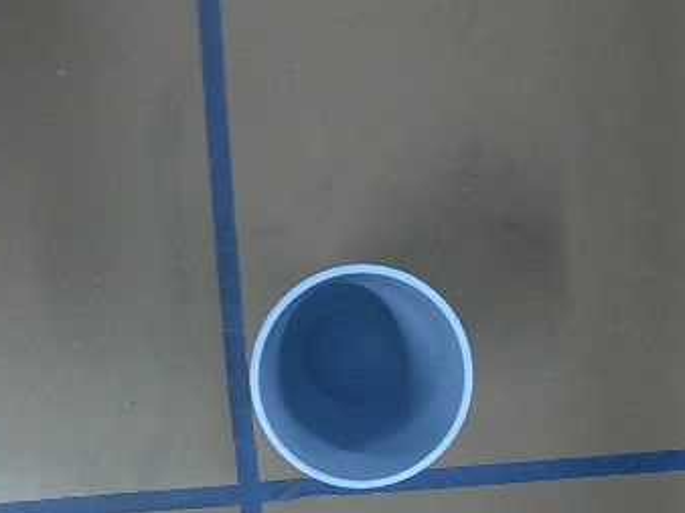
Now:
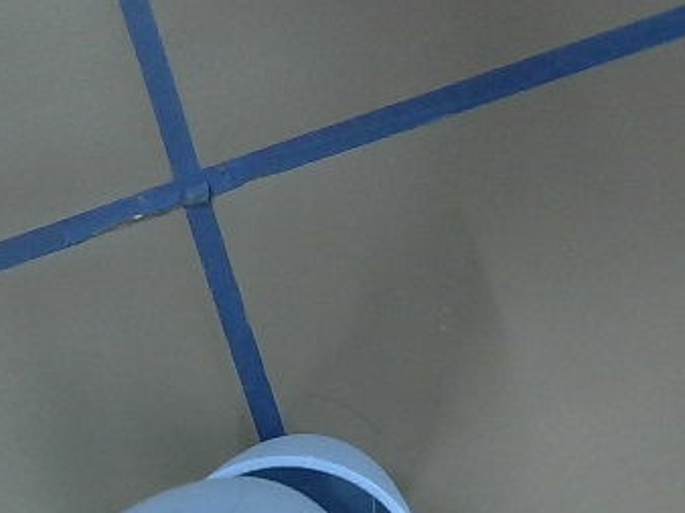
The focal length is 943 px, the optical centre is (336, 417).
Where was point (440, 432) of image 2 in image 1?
out of view
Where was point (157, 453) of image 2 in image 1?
out of view
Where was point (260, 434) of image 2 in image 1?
out of view
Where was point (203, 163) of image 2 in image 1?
out of view
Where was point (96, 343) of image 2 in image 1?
out of view
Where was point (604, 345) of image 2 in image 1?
out of view
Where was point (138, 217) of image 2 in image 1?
out of view
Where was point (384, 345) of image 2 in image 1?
out of view
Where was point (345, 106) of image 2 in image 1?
out of view
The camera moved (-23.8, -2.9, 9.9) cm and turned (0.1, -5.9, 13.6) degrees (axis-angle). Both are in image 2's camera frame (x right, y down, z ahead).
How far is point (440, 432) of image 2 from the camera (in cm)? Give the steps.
Same point in image 1: out of view, so can't triangulate
Estimated depth ≈ 34.5 cm
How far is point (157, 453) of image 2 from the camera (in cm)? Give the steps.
Same point in image 1: out of view, so can't triangulate
Estimated depth ≈ 35.1 cm
